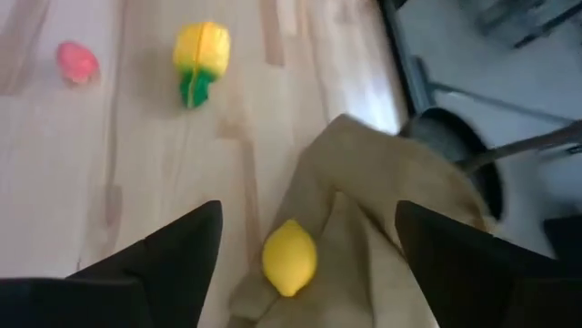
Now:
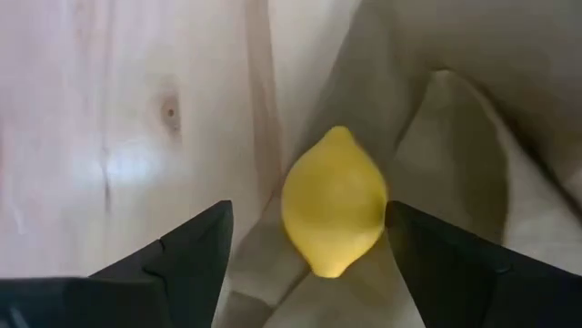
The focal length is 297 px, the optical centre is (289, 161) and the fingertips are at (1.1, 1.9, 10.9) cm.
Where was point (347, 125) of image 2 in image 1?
[296, 219]
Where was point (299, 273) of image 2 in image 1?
[273, 299]
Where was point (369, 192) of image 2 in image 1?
[308, 248]
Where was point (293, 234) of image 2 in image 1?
[268, 274]
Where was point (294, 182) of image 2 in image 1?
[270, 246]
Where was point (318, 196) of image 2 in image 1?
[283, 251]
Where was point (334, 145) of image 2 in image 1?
[290, 226]
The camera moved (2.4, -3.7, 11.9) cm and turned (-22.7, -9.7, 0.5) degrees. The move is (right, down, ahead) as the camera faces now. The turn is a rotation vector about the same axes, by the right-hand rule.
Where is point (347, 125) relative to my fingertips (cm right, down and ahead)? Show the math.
Match in image 1: (296, 219)
Lens distortion: small
With the camera's turn undone = (296, 219) rotated by (22.7, 9.7, -0.5) degrees = (348, 99)
Parallax in y = 99 - 125 = -26 px
Pixels from centre = 99 - 161 = -62 px
Depth = (focal length * move down - pixels from centre * move ahead) / parallax = (297 * (-3.7) - (-62) * 11.9) / (-26) = (-1098.9 - (-737.8)) / (-26) = -361.1 / (-26) = 13.9 cm
Right of the camera = (x - centre x) * depth / focal length = (347 - 289) * 13.9 / 297 = 2.7 cm
Down from the camera = (y - centre y) * depth / focal length = (125 - 161) * 13.9 / 297 = -1.7 cm
From the fingertips = (right, down, depth) - fingertips = (2.7, -1.7, 13.9) - (1.1, 1.9, 10.9) = (1.6, -3.6, 3.0) cm
Would closing now pinch that exact spot? no
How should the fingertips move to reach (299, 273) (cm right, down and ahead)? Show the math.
Match in image 1: (273, 299)
Lens distortion: small
With the camera's turn undone = (273, 299) rotated by (22.7, 9.7, -0.5) degrees = (324, 173)
Parallax in y = 173 - 273 = -100 px
Pixels from centre = 173 - 161 = 12 px
Depth = (focal length * move down - pixels from centre * move ahead) / parallax = (297 * (-3.7) - 12 * 11.9) / (-100) = (-1098.9 - 142.8) / (-100) = -1241.7 / (-100) = 12.4 cm
Right of the camera = (x - centre x) * depth / focal length = (299 - 289) * 12.4 / 297 = 0.4 cm
Down from the camera = (y - centre y) * depth / focal length = (273 - 161) * 12.4 / 297 = 4.7 cm
From the fingertips = (right, down, depth) - fingertips = (0.4, 4.7, 12.4) - (1.1, 1.9, 10.9) = (-0.7, 2.8, 1.5) cm
Would closing now pinch that exact spot? no
